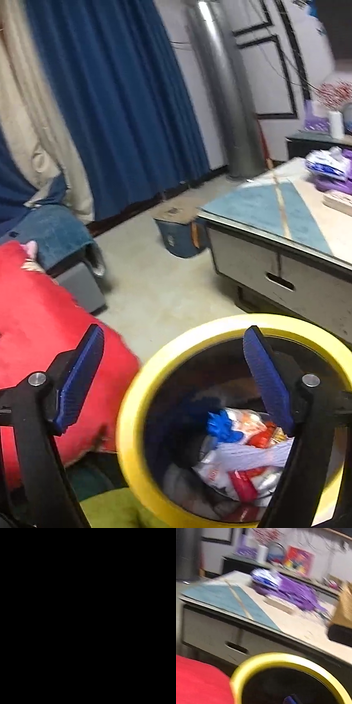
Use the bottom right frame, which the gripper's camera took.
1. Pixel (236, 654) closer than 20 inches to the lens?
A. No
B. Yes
A
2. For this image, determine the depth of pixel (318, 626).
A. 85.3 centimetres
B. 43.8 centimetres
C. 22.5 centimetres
A
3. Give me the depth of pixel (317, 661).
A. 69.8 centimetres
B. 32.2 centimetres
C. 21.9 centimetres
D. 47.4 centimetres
A
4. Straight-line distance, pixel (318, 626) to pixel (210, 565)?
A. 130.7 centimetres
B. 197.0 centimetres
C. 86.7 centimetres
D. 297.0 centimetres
B
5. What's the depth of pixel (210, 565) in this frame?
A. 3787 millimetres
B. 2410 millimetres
B
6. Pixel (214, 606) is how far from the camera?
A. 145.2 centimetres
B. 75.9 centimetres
B
